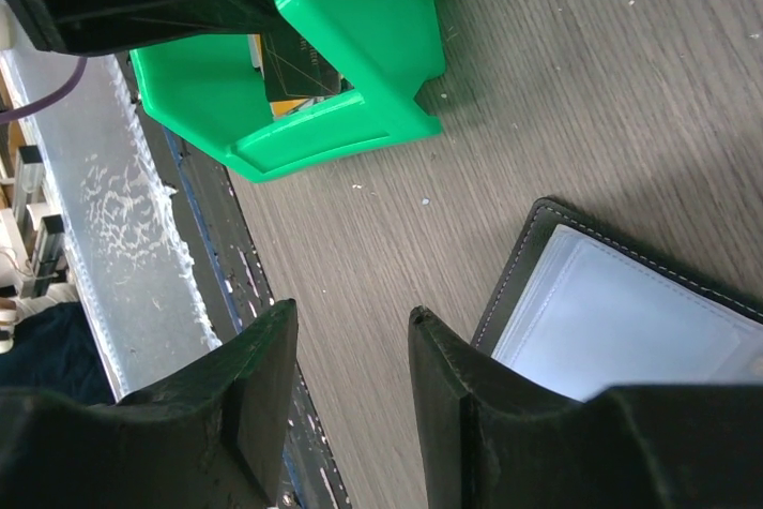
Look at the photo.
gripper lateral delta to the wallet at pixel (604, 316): right by 3.3 in
